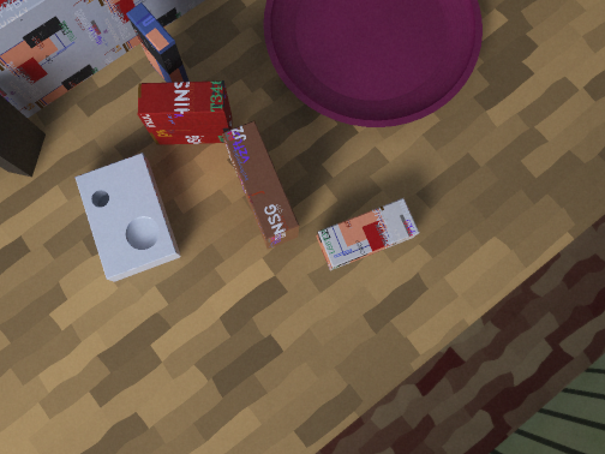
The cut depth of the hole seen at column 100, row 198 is 1.6 centimeters.
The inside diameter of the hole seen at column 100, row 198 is 1.1 centimeters.
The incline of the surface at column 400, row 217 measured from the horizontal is 0 degrees.
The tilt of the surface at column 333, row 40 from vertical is 90 degrees.
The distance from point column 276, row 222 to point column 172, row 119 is 8.8 centimeters.
